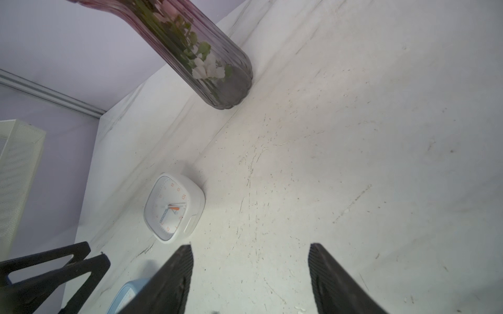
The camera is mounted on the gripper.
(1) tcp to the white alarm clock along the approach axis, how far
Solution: It's 161 mm.
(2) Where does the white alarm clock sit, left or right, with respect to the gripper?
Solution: left
